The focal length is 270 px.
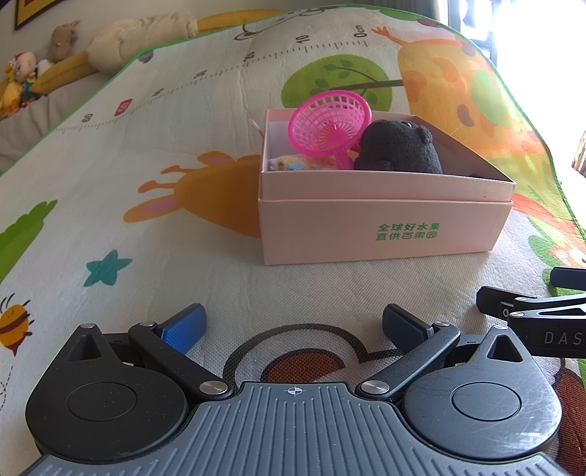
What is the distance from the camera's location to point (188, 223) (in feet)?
0.766

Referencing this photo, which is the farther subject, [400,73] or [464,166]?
[400,73]

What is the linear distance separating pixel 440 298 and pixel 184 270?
0.600ft

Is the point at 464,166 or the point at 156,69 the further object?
the point at 156,69

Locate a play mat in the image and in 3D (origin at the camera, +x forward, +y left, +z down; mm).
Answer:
(183,110), at (395, 184, -220)

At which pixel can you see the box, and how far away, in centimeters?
[384,227], 17.7 centimeters

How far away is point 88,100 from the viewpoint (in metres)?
0.473

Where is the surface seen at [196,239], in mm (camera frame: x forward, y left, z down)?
(215, 80, -2)

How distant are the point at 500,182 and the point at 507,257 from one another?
3.17 inches

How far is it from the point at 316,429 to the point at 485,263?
21.3 cm

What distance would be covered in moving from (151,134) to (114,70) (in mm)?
583

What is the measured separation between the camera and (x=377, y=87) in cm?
34.9

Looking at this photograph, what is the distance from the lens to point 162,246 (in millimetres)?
208

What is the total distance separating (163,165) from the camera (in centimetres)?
34.5

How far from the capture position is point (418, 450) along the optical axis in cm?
3.9

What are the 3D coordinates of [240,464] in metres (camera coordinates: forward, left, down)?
(0.038, 0.010, 0.042)

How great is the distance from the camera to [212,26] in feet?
2.231

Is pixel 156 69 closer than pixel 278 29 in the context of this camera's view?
No

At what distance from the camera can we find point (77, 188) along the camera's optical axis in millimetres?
313
